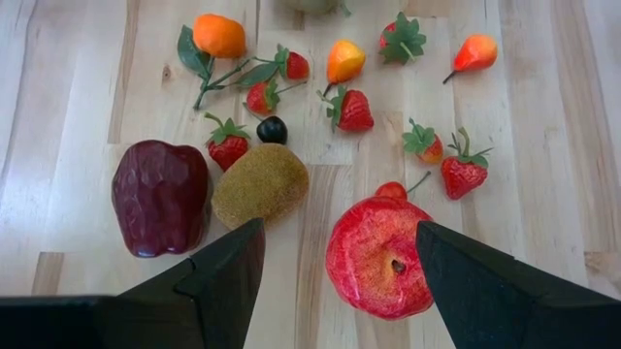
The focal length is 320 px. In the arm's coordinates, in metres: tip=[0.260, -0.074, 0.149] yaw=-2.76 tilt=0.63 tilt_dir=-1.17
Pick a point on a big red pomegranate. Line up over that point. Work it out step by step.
Big red pomegranate: at (377, 257)
Spot straight below the gripper: (332, 247)
Gap right in the picture ≈ 0.026 m
Gap up in the picture ≈ -0.006 m
Picture right, in the arm's axes = (cos(yaw), sin(yaw)) = (cos(-2.76), sin(-2.76)) = (-0.928, -0.372)
Picture up, in the arm's axes = (-sin(yaw), cos(yaw)) = (0.372, -0.928)
Move = gap right · picture right + gap up · picture up = 0.026 · (-0.928, -0.372) + (-0.006) · (0.372, -0.928) = (-0.026, -0.004) m
New position = tip + move = (0.260, -0.074) + (-0.026, -0.004) = (0.234, -0.078) m
Length of the move = √((-0.026)² + (-0.004)²) = 0.026 m
Lined up before the move (within 0.02 m)? 0.026 ≥ 0.02, so no
